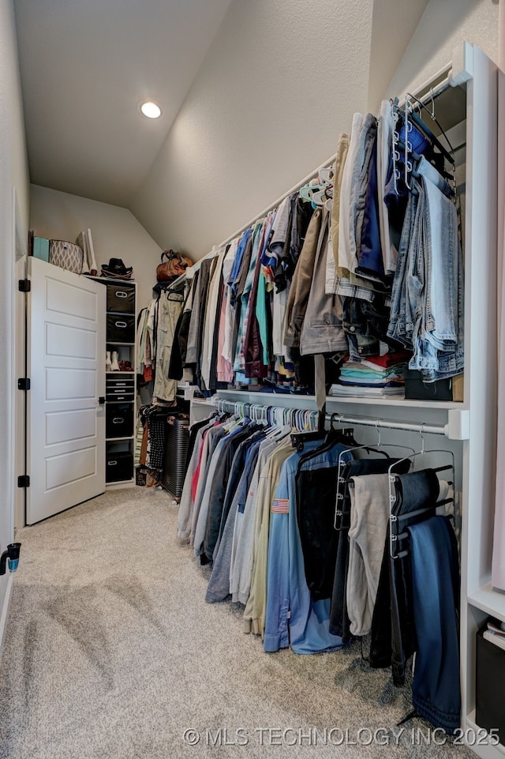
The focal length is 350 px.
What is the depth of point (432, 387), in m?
1.216
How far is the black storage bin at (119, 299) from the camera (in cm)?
362.9
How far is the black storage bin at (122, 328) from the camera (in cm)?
367.4
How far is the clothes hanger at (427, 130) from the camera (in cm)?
117.6
